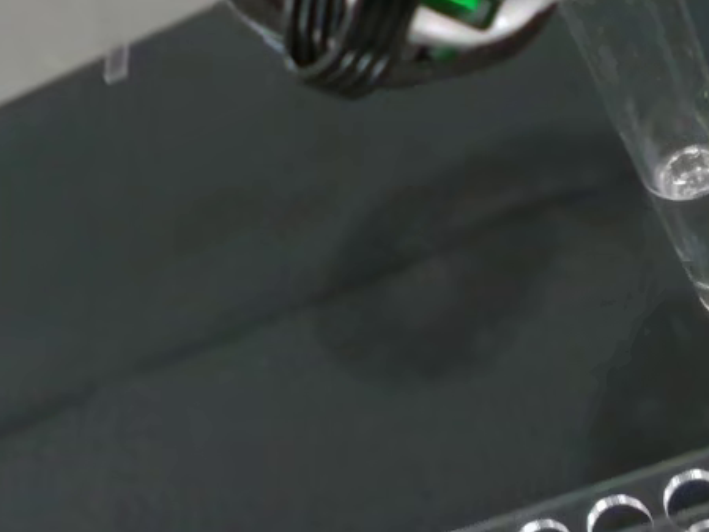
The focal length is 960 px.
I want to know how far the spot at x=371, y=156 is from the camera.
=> 0.562 m.
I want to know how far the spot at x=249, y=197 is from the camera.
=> 0.584 m.
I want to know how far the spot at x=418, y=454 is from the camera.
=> 0.425 m.
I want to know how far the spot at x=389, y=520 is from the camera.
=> 0.410 m.
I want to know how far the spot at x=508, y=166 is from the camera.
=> 0.513 m.
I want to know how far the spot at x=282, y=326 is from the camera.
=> 0.506 m.
